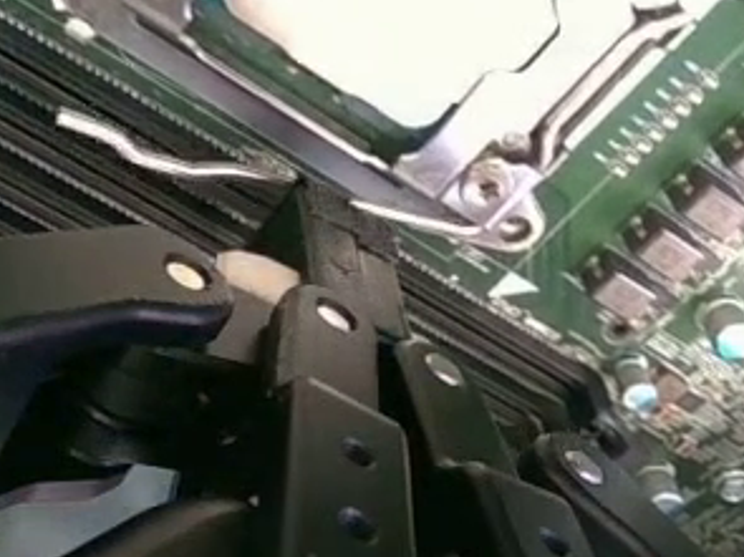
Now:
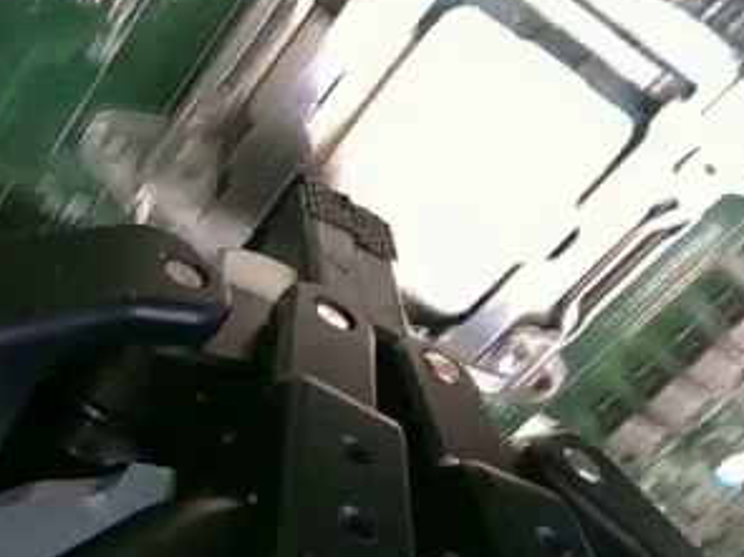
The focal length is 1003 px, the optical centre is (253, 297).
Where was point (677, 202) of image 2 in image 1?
[674, 8]
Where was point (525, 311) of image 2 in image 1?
[496, 135]
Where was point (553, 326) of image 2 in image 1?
[530, 157]
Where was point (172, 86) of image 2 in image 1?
out of view
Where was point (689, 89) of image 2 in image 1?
out of view
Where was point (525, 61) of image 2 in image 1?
out of view
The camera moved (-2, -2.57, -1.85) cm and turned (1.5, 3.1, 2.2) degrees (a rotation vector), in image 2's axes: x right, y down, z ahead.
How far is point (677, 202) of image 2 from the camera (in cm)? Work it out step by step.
Match in image 1: (674, 8)
Lens distortion: small
Corrected for the turn = (674, 8) rotated by (-1.5, -3.1, -2.2) degrees = (598, 27)
Disparity in y = 27 − 202 = -175 px
Pixels from centre = 27 − 297 = -270 px
Depth = (focal length × move down − pixels from centre × move ahead) ÷ disparity = (1003 × (-2.57) − (-270) × (-1.85)) ÷ (-175) = (-2577.71 − 499.5) ÷ (-175) = -3077.21 ÷ (-175) = 17.6 cm
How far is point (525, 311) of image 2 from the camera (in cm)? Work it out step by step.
Match in image 1: (496, 135)
Lens distortion: small
Corrected for the turn = (496, 135) rotated by (-1.5, -3.1, -2.2) degrees = (433, 155)
Disparity in y = 155 − 311 = -156 px
Pixels from centre = 155 − 297 = -142 px
Depth = (focal length × move down − pixels from centre × move ahead) ÷ disparity = (1003 × (-2.57) − (-142) × (-1.85)) ÷ (-156) = (-2577.71 − 262.7) ÷ (-156) = -2840.41 ÷ (-156) = 18.2 cm
